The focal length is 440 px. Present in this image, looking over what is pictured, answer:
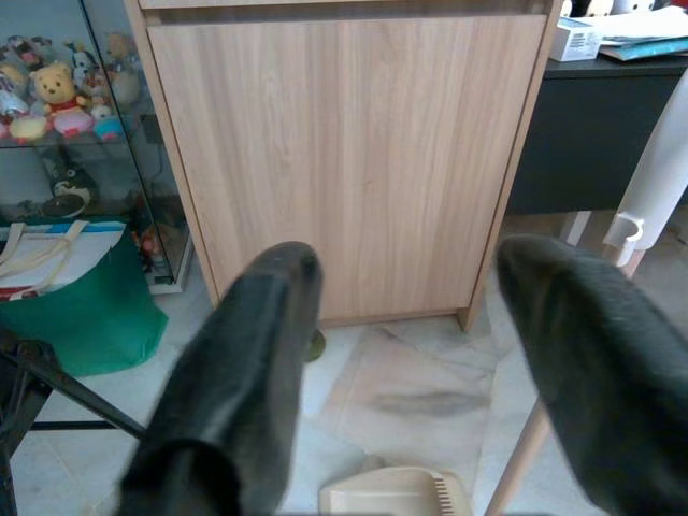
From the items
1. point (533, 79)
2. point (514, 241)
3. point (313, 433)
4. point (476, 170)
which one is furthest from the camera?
point (313, 433)

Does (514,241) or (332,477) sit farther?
(332,477)

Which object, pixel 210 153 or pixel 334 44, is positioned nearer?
pixel 334 44

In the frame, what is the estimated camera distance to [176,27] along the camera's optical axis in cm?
56.9

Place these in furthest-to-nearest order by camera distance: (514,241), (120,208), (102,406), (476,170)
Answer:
1. (120,208)
2. (476,170)
3. (102,406)
4. (514,241)

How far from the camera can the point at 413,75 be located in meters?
0.646

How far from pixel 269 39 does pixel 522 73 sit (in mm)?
384

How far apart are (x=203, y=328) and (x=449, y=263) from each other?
34.30 inches

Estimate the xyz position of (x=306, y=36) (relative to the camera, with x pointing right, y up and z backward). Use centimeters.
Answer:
(-5.0, 30.4, -59.4)

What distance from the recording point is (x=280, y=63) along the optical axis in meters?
0.615

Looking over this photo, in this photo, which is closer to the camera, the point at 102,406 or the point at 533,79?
the point at 102,406

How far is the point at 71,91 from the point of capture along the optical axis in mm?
927

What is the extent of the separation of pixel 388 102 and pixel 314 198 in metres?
0.206

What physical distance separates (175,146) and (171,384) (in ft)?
2.237

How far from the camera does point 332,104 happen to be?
2.168 feet

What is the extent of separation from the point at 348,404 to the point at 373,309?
20.9cm

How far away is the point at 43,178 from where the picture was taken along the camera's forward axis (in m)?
1.068

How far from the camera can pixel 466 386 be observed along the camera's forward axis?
0.944 metres

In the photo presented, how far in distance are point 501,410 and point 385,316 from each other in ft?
1.045

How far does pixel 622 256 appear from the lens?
9.81 inches

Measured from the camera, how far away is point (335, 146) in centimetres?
70.7

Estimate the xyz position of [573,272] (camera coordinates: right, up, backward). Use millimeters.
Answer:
(39, -3, -72)

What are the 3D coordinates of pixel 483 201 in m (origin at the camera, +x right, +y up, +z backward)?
(0.261, 0.103, -0.810)
